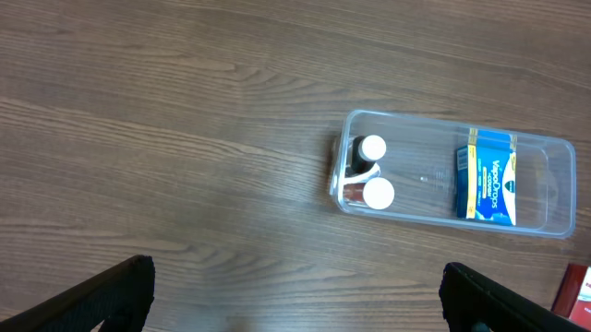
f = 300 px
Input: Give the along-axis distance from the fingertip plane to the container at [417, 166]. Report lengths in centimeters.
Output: Roughly 36.3 centimeters
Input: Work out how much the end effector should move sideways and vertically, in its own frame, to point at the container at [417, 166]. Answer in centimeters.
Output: Right by 19.5 centimeters, down by 14.0 centimeters
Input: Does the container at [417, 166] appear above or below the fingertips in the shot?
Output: Above
